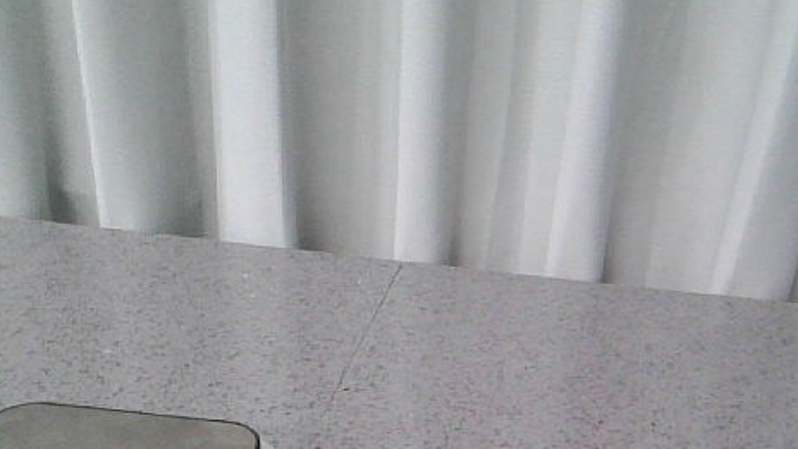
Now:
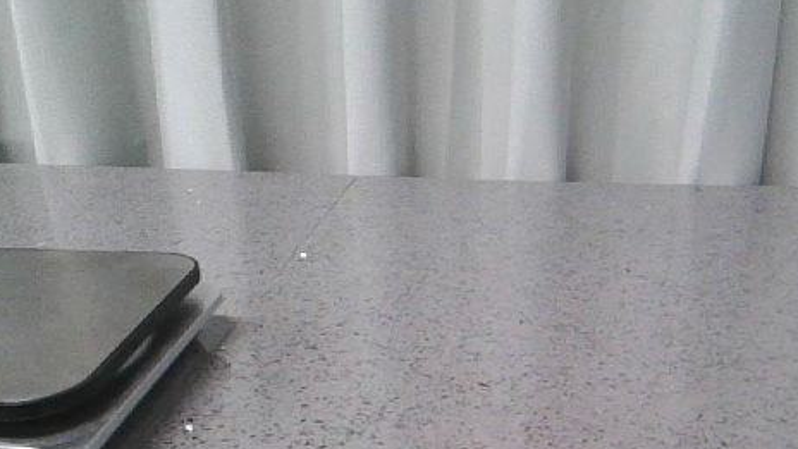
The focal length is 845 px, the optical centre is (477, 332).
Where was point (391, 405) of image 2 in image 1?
out of view
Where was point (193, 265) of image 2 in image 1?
[255, 443]
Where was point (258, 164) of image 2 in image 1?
[309, 239]
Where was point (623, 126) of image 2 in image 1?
[662, 231]
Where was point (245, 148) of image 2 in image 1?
[297, 219]
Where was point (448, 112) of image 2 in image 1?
[493, 206]
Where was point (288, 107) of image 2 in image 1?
[340, 188]
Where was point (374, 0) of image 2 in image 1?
[430, 105]
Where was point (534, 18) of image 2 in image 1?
[583, 132]
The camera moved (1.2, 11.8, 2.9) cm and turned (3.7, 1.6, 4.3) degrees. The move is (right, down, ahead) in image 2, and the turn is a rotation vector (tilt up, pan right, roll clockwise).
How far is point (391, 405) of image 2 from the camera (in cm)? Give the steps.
In image 1: out of view, so can't triangulate
Depth ~ 34.0 cm
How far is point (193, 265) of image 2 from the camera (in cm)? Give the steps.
In image 1: (255, 443)
Lens distortion: small
Without the rotation = (255, 443) rotated by (-3.7, -1.6, -4.3) degrees = (238, 518)
Disparity in y = 518 - 265 = 253 px
Pixels from centre = 518 - 332 = 186 px
Depth = (focal length * move down - pixels from centre * move ahead) / disparity = (845 * 11.8 - 186 * 2.9) / 253 = (9971 - 539.4) / 253 = 9431.6 / 253 = 37.3 cm
